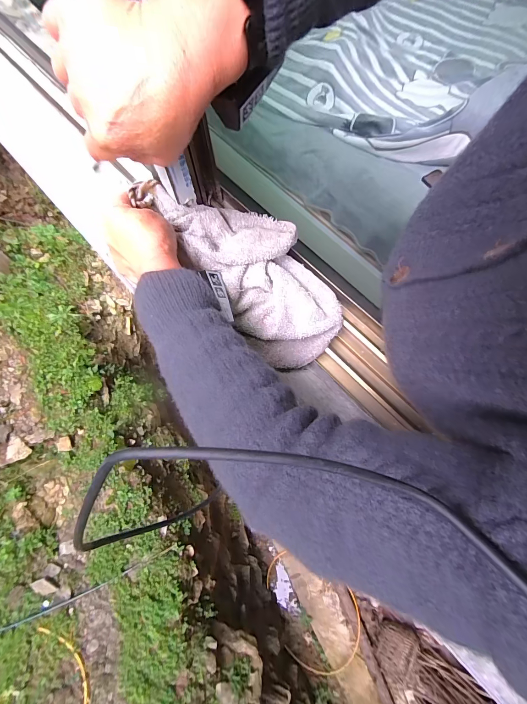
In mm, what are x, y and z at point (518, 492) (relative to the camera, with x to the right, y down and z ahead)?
(108, 60, 124)

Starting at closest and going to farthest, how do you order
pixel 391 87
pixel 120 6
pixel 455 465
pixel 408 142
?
pixel 455 465
pixel 120 6
pixel 408 142
pixel 391 87

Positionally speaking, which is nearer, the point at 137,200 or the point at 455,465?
the point at 455,465

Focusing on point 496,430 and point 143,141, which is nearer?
point 496,430

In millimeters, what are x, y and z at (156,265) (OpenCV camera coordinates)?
(-95, -77, 260)

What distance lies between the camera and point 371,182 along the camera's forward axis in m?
0.977

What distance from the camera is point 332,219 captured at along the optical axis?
1.093m

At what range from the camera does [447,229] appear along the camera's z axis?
208mm

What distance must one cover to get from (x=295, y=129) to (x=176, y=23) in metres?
1.083

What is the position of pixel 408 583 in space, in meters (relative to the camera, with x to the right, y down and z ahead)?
(0.067, 0.107, 0.135)

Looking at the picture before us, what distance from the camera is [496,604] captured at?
111 millimetres

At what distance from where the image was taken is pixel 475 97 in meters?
0.955

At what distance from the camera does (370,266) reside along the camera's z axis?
1136 mm

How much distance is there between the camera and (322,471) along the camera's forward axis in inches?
6.43

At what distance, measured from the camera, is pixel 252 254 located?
1.014 ft

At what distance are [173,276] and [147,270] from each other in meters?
0.026

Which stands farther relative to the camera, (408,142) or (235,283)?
(408,142)

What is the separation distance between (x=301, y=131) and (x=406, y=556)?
128.6 centimetres

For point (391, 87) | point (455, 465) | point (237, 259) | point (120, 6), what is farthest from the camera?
point (391, 87)

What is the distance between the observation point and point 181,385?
222 mm

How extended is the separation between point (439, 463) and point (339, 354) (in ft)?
0.631

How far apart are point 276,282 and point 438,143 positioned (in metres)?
0.982

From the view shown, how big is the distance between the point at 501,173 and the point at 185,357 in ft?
0.770
